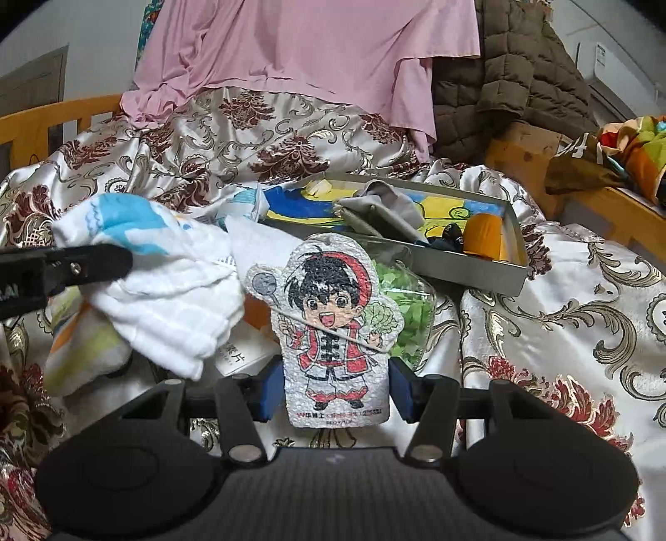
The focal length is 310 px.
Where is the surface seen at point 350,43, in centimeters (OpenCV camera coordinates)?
(5.1, -89.5, 86.2)

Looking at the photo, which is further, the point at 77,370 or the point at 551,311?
the point at 551,311

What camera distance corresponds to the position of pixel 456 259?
0.288m

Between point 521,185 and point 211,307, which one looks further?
point 521,185

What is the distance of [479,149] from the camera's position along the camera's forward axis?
0.723 meters

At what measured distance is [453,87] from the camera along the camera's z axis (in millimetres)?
718

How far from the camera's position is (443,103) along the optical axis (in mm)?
753

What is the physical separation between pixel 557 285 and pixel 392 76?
94.2cm

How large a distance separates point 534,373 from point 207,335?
259 millimetres

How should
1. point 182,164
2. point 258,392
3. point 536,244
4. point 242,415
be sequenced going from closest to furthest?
point 242,415, point 258,392, point 536,244, point 182,164

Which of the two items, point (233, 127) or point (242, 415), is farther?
point (233, 127)

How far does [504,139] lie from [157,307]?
84.8cm

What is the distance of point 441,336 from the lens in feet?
0.827

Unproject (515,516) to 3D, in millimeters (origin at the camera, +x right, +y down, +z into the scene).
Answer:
(30, 38, 34)

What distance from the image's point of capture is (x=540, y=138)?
0.549 meters

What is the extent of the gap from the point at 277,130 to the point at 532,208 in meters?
0.583

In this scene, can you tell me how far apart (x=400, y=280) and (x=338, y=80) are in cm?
100.3

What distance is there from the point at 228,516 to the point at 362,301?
0.347 feet

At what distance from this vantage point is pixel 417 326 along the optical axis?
8.77 inches

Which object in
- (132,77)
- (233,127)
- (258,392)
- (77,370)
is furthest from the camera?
(132,77)

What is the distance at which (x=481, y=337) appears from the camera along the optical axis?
0.249 meters

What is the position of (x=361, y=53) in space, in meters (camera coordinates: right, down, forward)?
(0.091, -0.862, 0.886)

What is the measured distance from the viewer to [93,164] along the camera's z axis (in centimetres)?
38.1
